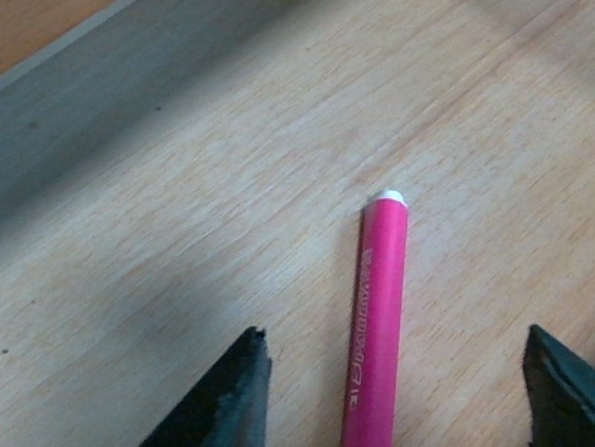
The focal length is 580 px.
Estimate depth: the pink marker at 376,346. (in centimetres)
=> 19 centimetres
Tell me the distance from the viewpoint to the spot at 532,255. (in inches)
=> 9 inches
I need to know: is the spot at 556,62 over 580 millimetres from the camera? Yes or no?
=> No
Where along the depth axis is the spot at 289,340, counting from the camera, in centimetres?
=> 21 centimetres
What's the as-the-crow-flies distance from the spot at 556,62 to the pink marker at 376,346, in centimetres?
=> 16 centimetres
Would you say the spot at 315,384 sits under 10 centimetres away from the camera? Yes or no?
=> No
